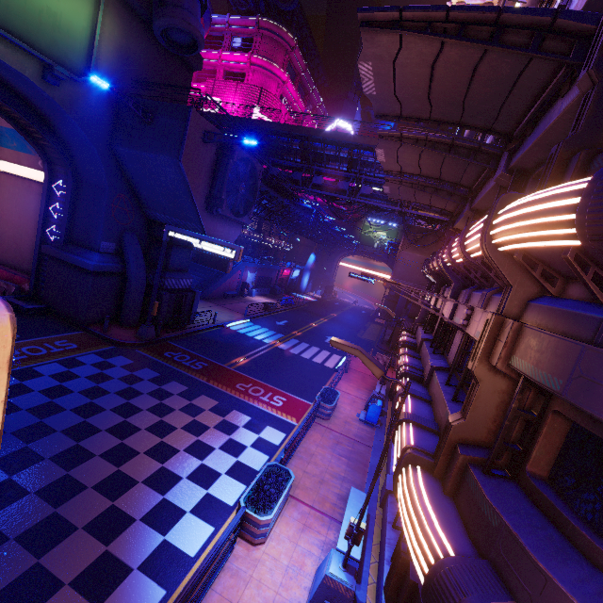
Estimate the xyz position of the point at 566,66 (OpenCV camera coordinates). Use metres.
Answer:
(4.85, -4.29, 5.51)

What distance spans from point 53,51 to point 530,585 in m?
21.5

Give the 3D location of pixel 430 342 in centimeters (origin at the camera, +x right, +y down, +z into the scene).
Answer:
(604, 193, 1416)

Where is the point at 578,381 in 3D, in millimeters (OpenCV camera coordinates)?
(3020, 870, 3293)

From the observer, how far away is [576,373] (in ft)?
10.9

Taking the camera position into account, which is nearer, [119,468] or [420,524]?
[420,524]

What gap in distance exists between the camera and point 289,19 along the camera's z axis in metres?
43.0

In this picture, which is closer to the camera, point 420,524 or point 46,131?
point 420,524

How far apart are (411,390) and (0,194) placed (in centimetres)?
2879

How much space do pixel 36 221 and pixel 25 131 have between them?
5.89 metres

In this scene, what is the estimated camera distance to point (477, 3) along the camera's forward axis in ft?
55.3

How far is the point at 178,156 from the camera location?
15.7m

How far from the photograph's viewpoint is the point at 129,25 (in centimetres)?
1606

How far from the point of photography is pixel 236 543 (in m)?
8.03

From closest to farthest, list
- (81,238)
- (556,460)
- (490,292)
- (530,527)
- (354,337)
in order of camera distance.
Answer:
(530,527) < (556,460) < (490,292) < (81,238) < (354,337)

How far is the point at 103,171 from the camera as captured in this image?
17.2 m

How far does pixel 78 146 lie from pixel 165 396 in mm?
14688

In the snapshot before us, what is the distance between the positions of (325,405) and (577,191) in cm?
1381

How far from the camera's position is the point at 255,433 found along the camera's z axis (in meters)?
13.1

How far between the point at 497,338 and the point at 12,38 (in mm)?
19195

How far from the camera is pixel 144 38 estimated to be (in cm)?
1698

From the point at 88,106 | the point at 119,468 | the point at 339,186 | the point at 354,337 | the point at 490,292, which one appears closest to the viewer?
the point at 490,292

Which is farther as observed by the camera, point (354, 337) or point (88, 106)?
point (354, 337)
